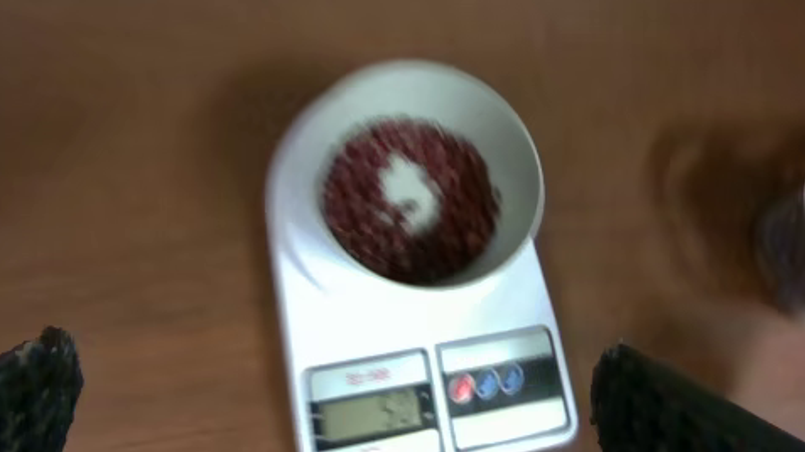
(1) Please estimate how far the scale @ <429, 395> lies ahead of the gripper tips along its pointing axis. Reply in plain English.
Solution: In the gripper's forward direction, the gap from the tips to the scale @ <429, 395> measures 14.0 cm.
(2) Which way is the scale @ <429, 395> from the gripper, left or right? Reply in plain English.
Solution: From the hand's current position, the scale @ <429, 395> is to the right.
